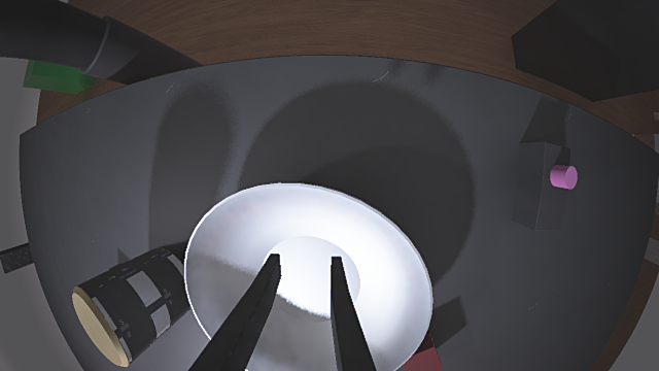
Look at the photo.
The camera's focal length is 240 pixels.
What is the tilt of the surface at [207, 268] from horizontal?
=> roughly 55°
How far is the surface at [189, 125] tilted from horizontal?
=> roughly 0°
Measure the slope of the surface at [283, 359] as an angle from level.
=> roughly 50°
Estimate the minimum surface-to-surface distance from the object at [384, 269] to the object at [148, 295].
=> roughly 3 centimeters
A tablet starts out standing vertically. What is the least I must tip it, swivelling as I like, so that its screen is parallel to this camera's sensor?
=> roughly 81°
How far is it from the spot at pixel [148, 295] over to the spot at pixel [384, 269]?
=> roughly 18 centimeters
